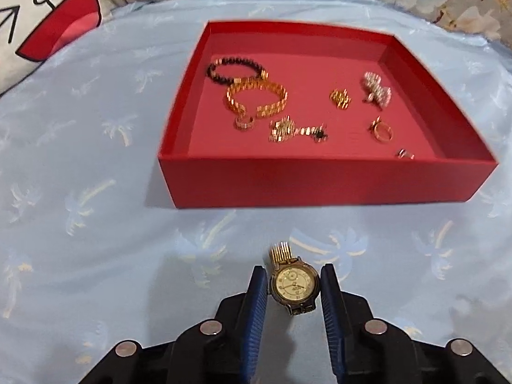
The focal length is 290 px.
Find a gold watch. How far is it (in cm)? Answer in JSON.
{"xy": [295, 282], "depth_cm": 12.2}
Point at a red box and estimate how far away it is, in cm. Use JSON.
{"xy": [213, 164], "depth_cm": 15.3}
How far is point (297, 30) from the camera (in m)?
0.308
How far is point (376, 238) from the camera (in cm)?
18.8
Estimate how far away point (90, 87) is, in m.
0.268
